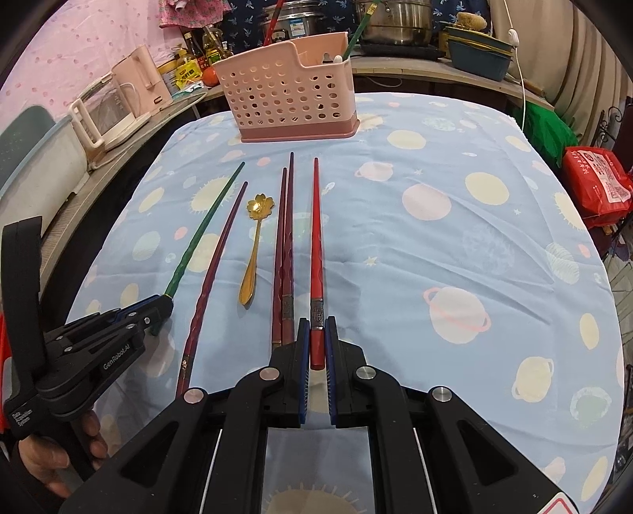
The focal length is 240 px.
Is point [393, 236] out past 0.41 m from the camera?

nope

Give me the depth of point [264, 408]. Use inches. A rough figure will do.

3 in

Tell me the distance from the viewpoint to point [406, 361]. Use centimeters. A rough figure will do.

14 cm

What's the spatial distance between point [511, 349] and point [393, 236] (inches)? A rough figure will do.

5 in

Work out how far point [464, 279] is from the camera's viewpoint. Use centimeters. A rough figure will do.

16 cm

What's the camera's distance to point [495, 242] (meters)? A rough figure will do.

0.17 m

